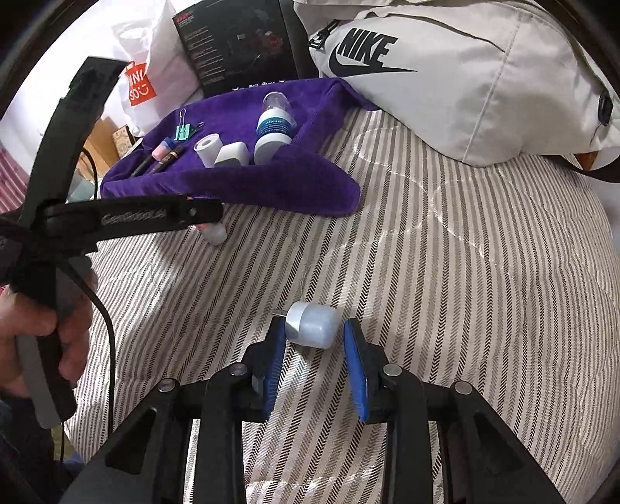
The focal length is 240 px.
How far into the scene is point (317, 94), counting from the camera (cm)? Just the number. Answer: 25.0
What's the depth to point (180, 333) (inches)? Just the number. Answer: 5.6
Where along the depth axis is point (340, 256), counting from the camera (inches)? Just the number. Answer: 5.9
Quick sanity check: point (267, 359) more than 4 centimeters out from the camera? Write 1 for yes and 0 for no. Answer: 1
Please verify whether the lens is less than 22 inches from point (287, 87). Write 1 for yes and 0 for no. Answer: 1
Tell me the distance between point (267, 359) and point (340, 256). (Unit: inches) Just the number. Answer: 3.3
